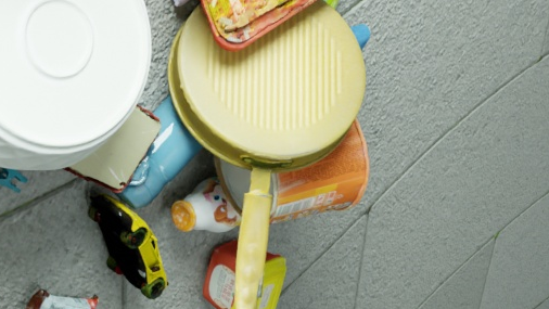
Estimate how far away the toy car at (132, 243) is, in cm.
103.0
